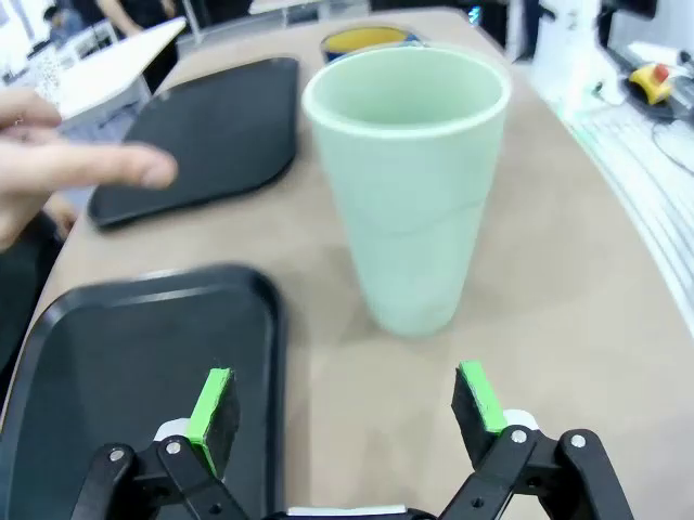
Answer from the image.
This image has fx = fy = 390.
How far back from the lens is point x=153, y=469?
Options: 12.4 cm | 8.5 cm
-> 8.5 cm
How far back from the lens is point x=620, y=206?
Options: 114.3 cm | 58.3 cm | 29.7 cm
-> 29.7 cm
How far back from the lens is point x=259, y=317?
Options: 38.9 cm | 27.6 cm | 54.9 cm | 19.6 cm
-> 27.6 cm
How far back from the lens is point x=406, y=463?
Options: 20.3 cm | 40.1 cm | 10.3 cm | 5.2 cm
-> 20.3 cm
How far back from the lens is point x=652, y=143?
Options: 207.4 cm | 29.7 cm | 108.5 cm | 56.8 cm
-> 56.8 cm
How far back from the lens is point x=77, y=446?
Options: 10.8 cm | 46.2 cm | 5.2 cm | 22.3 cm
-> 22.3 cm
